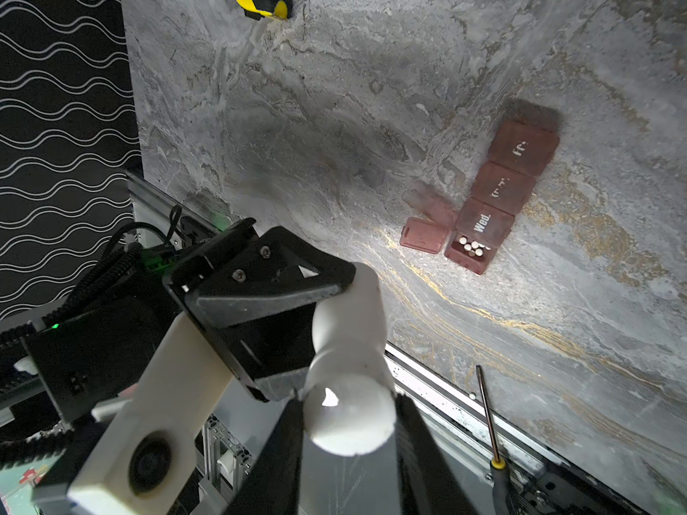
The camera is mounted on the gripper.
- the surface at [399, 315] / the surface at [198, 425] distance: 23 cm
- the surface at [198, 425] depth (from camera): 15 cm
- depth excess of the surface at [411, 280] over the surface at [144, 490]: 20 cm
